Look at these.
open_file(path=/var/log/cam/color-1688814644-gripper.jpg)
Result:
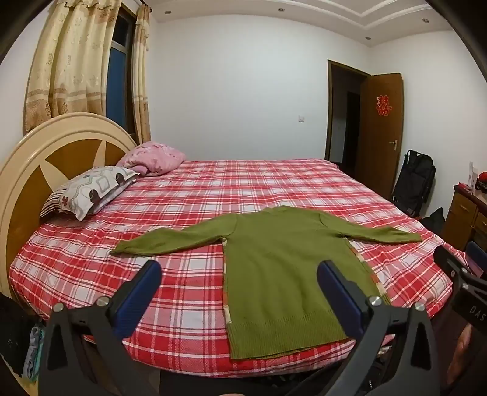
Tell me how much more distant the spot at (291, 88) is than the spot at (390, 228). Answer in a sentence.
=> Relative to the camera, the spot at (291, 88) is deeper than the spot at (390, 228) by 4.9 ft.
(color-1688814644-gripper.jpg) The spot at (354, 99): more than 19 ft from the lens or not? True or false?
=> False.
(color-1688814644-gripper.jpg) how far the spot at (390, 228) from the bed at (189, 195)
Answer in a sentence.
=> The vector from the spot at (390, 228) to the bed at (189, 195) has a length of 3.0 ft.
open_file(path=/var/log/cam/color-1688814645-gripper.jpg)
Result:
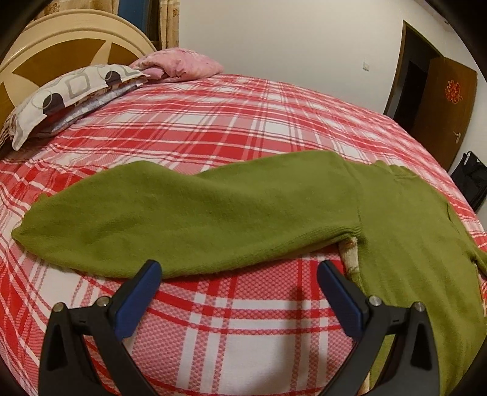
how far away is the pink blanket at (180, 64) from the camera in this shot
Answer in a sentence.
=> The distance from the camera to the pink blanket at (180, 64) is 2.1 ft.
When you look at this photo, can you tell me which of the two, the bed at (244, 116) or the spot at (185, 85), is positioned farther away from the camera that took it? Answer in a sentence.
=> Comparing the bed at (244, 116) with the spot at (185, 85), the object at greater depth is the spot at (185, 85).
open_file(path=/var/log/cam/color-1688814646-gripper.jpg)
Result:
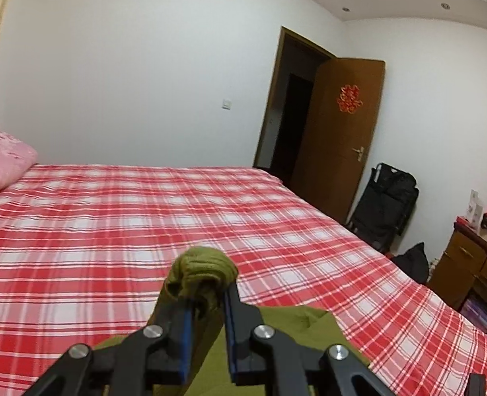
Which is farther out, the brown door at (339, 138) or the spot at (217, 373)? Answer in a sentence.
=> Between the brown door at (339, 138) and the spot at (217, 373), the object deeper in the scene is the brown door at (339, 138).
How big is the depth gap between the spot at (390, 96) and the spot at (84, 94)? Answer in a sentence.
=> The camera's distance to the spot at (390, 96) is greater than its distance to the spot at (84, 94) by 2.0 ft.
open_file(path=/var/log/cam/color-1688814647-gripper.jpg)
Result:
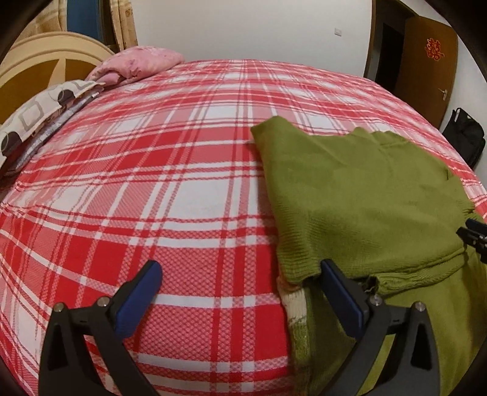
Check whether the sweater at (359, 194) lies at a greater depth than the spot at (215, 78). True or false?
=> False.
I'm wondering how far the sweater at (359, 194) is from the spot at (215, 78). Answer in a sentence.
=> The spot at (215, 78) and the sweater at (359, 194) sit about 1.6 ft from each other.
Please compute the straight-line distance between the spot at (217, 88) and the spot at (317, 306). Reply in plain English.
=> Straight-line distance, the spot at (217, 88) to the spot at (317, 306): 1.4 ft.
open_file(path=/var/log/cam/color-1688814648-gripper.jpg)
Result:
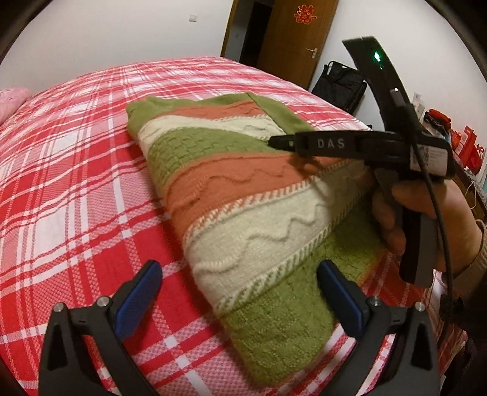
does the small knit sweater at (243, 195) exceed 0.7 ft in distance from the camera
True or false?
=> False.
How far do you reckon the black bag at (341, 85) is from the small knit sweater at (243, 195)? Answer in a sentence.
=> The black bag at (341, 85) and the small knit sweater at (243, 195) sit about 7.2 ft from each other.
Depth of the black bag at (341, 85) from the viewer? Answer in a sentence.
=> From the viewpoint of this photo, the black bag at (341, 85) is 4.8 ft away.
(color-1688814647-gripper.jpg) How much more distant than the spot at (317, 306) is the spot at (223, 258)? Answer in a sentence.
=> Depth-wise, the spot at (223, 258) exceeds the spot at (317, 306) by 0.1 ft.
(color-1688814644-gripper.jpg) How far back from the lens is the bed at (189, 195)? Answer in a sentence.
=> Looking through the camera, the bed at (189, 195) is about 2.9 ft away.
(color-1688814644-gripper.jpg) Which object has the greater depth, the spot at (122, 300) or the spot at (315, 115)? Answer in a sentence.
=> Of the pair the spot at (122, 300) and the spot at (315, 115), the one farther out is the spot at (315, 115).
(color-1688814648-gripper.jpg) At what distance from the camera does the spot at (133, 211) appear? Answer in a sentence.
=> The spot at (133, 211) sits 0.4 ft from the camera.
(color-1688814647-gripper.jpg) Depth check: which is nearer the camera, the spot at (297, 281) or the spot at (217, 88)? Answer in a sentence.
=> Of the two, the spot at (297, 281) and the spot at (217, 88), the one nearest the camera is the spot at (297, 281).
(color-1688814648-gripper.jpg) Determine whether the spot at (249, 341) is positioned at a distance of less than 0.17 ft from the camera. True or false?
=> False.
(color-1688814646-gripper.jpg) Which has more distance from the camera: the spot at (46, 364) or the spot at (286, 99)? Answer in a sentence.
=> In terms of distance to the camera, between the spot at (286, 99) and the spot at (46, 364) the larger belongs to the spot at (286, 99).
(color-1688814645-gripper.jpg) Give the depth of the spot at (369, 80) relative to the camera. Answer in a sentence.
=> The spot at (369, 80) lies at roughly 4.4 ft from the camera.
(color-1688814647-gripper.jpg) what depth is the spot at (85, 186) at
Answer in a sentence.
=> The spot at (85, 186) has a depth from the camera of 0.5 ft.
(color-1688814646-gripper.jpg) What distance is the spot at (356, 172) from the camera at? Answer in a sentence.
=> Looking through the camera, the spot at (356, 172) is about 7.9 ft away.
